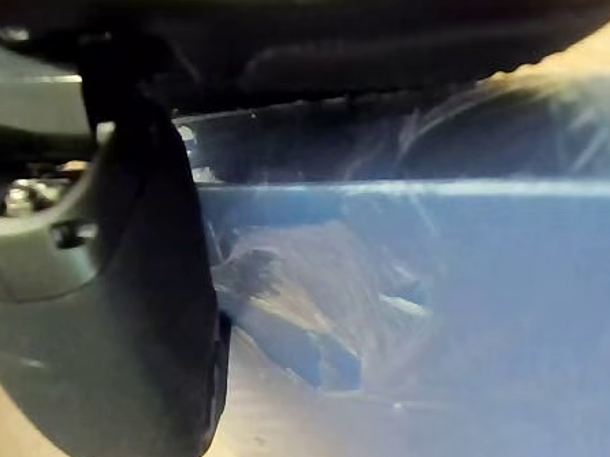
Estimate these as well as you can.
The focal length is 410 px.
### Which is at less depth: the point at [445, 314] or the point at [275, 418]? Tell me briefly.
That would be the point at [445, 314].

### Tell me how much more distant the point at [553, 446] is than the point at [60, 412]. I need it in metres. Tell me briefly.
Approximately 0.023m.

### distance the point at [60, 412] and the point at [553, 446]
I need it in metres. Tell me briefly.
About 0.101m apart.

